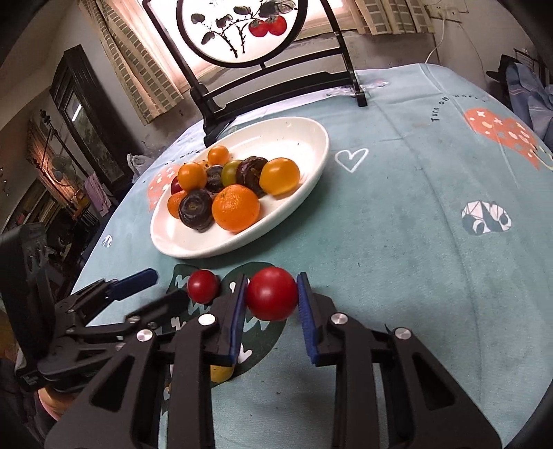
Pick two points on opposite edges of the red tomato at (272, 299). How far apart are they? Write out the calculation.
Real span ≈ 3.1 cm
Edge pixels: (272, 265), (272, 321)
Apparent span = 321 - 265 = 56 px
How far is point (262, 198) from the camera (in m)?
0.230
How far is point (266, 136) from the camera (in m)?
0.318
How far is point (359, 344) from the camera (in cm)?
6.2
